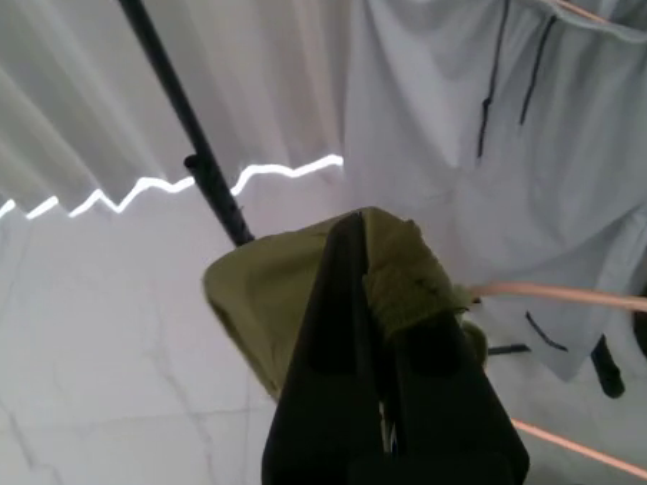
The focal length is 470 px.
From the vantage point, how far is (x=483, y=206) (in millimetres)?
695

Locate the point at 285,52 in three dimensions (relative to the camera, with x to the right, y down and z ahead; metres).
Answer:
(-0.099, -0.501, 1.223)

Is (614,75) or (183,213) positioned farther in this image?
(183,213)

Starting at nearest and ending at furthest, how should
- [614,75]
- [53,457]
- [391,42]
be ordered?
[614,75], [391,42], [53,457]

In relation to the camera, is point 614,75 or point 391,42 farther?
point 391,42

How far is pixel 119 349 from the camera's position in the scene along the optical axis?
51.86 inches

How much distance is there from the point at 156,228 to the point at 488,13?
4.193 feet

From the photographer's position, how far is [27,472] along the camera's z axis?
1169 mm

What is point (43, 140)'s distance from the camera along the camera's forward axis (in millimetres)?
1373

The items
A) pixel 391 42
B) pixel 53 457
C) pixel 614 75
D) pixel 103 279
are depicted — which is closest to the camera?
pixel 614 75

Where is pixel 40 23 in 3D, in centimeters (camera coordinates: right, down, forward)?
(-67.0, -52.1, 109.3)

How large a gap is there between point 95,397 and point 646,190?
131.9cm

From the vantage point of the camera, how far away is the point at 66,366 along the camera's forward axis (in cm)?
131.1

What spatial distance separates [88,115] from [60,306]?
1.911 feet

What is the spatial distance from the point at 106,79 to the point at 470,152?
103.5 centimetres

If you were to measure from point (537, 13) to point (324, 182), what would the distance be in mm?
1130

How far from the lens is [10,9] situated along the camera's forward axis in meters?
1.05

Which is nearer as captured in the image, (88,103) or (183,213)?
(88,103)

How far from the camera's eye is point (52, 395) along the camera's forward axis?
127.0cm

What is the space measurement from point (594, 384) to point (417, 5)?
0.99 m

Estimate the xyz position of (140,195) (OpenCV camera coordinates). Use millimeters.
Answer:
(-622, -161, 1590)

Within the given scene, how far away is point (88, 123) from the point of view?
1351 mm

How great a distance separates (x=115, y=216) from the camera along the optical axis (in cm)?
156.4
